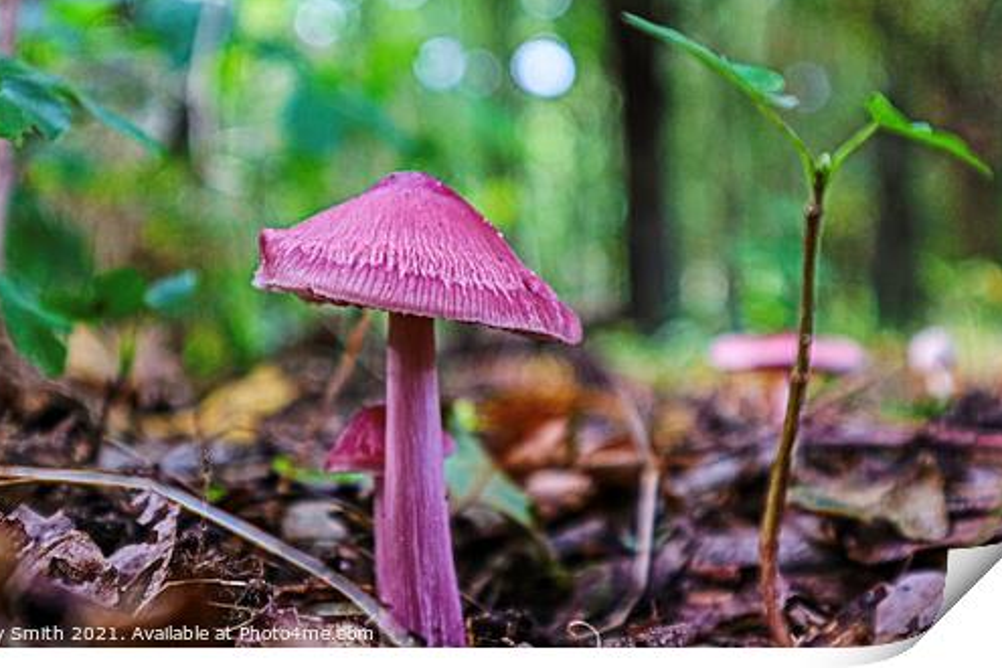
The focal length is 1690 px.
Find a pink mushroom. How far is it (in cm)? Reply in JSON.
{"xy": [415, 290], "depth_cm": 24.7}
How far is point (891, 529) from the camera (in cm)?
30.3
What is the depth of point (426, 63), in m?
0.41
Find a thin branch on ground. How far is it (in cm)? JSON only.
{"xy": [175, 498], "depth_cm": 28.3}
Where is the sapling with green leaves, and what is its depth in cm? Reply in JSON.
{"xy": [812, 233], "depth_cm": 25.3}
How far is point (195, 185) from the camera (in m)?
0.40
